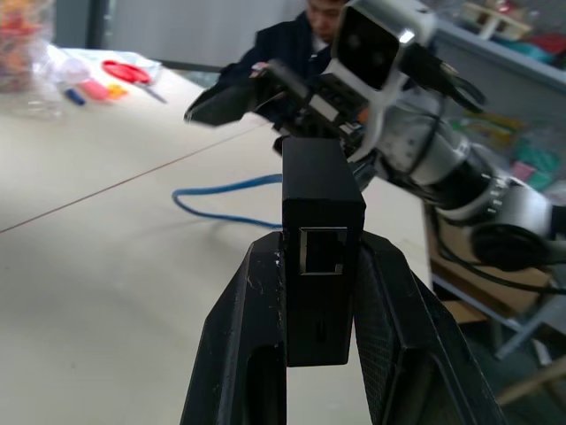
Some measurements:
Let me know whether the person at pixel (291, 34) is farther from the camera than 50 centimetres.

Yes.

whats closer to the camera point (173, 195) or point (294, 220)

Point (294, 220).

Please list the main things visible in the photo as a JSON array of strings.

["black gripper", "black rectangular object", "robot arm", "blue cord", "scissors", "table", "person", "shelf"]

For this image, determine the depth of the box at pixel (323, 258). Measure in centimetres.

8.8 centimetres.

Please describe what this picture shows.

The picture shows a black gripper holding a dark rectangular object above a pale table, with another robot arm and a person in the background.

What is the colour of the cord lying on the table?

The cord lying on the table is blue.

